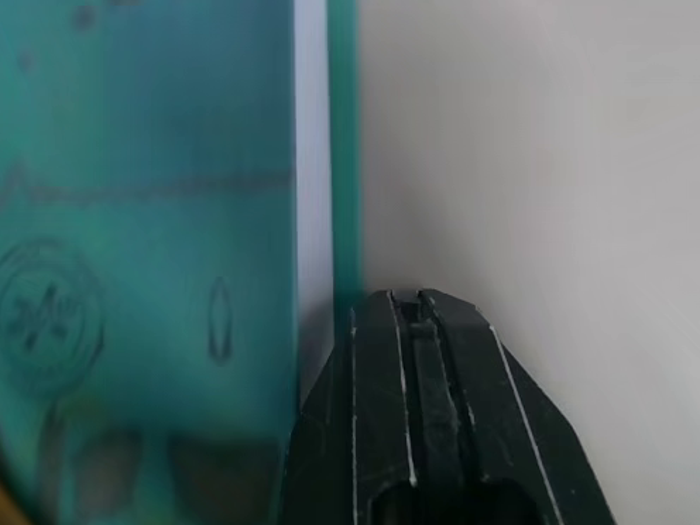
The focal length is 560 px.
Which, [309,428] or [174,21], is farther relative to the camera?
[174,21]

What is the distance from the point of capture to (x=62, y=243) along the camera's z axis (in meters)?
0.105

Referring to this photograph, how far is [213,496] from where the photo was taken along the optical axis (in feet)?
0.303

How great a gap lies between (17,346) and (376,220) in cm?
7.4

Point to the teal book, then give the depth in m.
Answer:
[116, 196], 0.101 m

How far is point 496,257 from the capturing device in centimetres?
9.3

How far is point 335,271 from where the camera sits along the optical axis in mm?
99

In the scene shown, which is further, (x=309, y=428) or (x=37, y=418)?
(x=37, y=418)

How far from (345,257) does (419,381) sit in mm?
38

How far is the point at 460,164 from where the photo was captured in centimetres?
9.4

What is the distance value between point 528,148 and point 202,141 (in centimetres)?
5.4

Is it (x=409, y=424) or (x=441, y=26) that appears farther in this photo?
(x=441, y=26)

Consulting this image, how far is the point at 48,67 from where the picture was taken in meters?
0.108

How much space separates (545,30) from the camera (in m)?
0.090

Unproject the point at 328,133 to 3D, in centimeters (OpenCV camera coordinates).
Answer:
(-0.4, -2.3, 10.0)

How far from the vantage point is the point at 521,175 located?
3.59 inches

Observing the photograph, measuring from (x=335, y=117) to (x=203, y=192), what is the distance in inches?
1.08

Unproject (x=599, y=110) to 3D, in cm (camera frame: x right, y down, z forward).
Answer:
(4.0, -2.4, 8.8)
